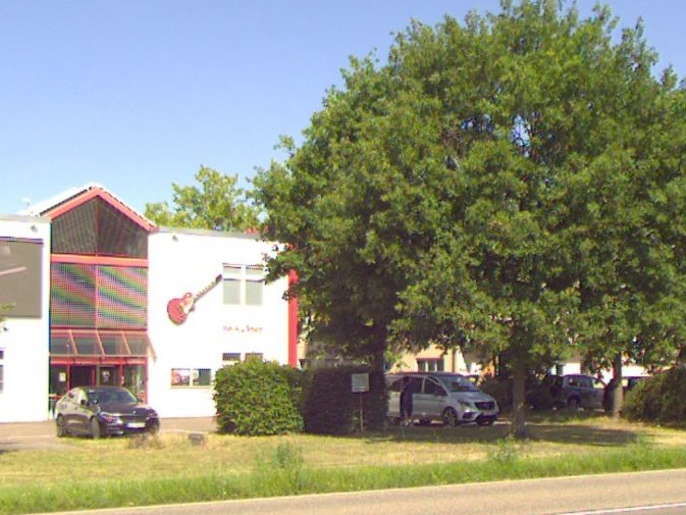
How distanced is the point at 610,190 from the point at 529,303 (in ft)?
10.3

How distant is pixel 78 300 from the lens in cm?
4038

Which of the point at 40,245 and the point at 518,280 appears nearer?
the point at 518,280

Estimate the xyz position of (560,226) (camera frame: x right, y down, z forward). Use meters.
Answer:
(4.61, -0.60, 21.82)

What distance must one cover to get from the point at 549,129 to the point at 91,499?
17.5 m

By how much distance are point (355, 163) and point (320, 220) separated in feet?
5.33

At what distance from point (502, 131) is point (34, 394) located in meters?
23.1

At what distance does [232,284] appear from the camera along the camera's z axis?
4336 cm

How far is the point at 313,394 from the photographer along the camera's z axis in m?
30.5

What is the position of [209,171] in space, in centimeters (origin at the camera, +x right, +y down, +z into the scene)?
(-866, -525, 6490)

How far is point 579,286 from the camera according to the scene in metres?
23.0

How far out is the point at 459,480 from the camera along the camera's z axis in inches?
493

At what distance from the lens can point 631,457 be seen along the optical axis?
15441mm

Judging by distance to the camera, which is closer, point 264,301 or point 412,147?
point 412,147

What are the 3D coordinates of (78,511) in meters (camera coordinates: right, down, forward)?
(-2.65, 2.44, 9.80)

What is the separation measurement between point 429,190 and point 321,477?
11.5m

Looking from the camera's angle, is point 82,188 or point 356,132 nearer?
point 356,132

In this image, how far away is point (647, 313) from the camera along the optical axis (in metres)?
21.5

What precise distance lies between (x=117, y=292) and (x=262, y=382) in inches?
596

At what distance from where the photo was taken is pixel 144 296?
41.9 m

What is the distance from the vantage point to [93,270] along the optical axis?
40.8 m

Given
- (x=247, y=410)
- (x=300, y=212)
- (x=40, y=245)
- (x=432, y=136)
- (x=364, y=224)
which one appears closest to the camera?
(x=364, y=224)

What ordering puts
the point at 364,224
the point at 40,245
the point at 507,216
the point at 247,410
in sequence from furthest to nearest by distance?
the point at 40,245, the point at 247,410, the point at 364,224, the point at 507,216
